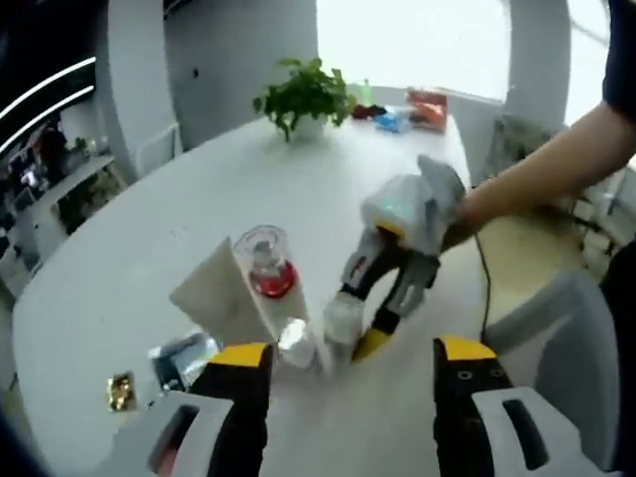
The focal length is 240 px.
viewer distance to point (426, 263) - 8.6 inches
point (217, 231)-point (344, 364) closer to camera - Point (344, 364)
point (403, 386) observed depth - 9.1 inches
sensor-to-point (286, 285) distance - 8.2 inches
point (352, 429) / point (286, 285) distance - 6.9 inches
